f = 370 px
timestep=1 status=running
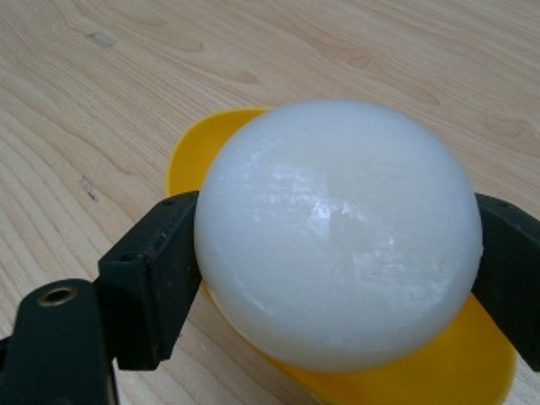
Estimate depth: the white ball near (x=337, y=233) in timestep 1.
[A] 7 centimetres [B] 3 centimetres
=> [A] 7 centimetres
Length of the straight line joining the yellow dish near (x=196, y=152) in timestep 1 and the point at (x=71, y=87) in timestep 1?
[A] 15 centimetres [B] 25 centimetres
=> [A] 15 centimetres
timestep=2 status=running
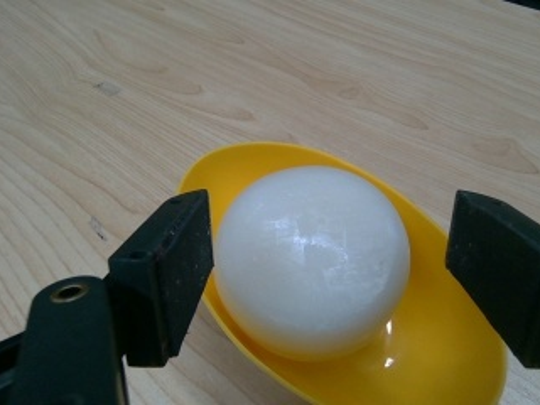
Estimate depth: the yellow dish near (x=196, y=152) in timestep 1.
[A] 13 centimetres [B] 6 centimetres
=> [A] 13 centimetres
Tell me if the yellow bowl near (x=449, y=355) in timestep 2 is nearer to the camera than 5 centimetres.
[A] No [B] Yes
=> [A] No
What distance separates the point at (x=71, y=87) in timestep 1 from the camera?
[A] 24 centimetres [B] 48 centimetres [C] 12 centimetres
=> [A] 24 centimetres
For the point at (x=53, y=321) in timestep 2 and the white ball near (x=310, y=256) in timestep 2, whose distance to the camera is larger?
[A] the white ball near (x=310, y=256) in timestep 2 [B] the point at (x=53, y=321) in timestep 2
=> [A] the white ball near (x=310, y=256) in timestep 2
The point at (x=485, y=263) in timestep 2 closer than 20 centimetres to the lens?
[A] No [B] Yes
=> [B] Yes
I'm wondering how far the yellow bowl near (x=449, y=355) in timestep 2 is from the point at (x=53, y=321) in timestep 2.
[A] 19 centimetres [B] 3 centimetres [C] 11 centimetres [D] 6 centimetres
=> [C] 11 centimetres
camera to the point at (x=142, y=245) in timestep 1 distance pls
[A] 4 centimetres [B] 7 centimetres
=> [B] 7 centimetres
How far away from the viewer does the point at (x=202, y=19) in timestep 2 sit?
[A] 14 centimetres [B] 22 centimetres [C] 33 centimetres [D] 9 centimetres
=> [C] 33 centimetres
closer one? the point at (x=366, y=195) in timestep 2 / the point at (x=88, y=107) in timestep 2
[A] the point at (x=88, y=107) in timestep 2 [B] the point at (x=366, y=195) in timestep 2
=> [B] the point at (x=366, y=195) in timestep 2
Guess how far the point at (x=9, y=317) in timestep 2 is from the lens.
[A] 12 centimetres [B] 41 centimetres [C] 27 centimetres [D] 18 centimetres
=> [D] 18 centimetres
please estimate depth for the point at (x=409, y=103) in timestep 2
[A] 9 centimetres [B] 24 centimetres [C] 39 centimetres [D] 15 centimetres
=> [B] 24 centimetres
